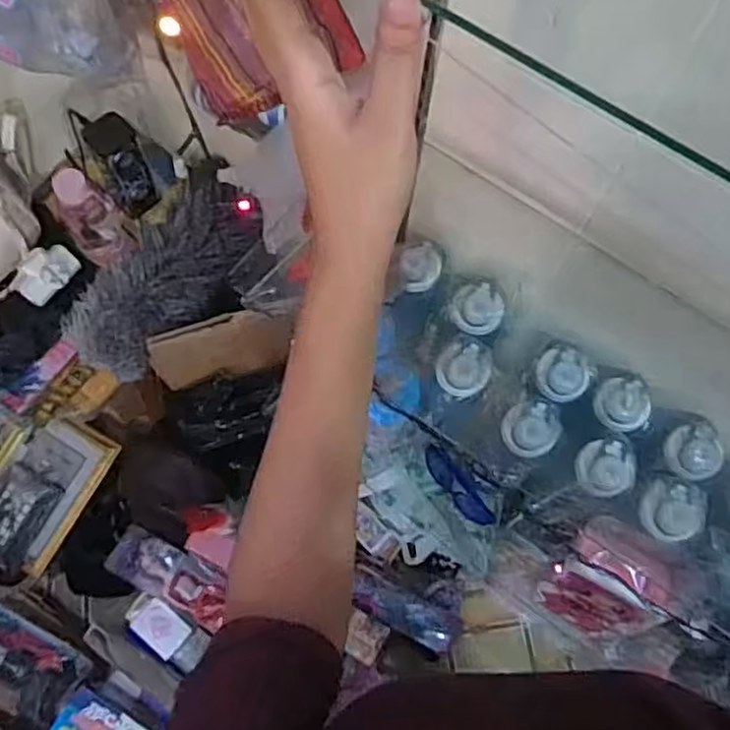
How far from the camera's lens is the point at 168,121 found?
1098 millimetres

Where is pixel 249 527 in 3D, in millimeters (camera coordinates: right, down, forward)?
(-63, 89, 385)

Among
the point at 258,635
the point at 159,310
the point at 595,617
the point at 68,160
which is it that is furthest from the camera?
the point at 68,160

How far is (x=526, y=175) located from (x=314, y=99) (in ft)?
1.480

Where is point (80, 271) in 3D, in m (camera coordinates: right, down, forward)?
(-0.436, -0.144, 1.078)

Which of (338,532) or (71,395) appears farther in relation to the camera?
(71,395)

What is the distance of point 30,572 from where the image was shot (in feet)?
4.519

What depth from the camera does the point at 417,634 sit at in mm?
1308

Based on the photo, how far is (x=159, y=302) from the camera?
1039mm

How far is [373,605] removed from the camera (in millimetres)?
1284

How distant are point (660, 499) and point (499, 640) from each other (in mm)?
811

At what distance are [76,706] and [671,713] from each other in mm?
891

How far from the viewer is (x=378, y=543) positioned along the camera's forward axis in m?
1.195

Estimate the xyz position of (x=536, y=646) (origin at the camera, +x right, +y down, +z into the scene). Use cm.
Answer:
(34.9, 57.4, 143.3)

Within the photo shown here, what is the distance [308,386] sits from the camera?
0.352m

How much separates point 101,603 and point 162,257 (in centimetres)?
82.7

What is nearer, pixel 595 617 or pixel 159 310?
pixel 595 617

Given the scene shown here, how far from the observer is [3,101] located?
1.050m

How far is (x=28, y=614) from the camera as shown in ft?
4.444

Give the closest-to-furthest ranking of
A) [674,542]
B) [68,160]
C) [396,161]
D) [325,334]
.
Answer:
[396,161]
[325,334]
[674,542]
[68,160]

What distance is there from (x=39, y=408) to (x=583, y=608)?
802mm

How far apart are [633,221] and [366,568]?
838 millimetres

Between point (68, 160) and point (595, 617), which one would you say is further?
point (68, 160)
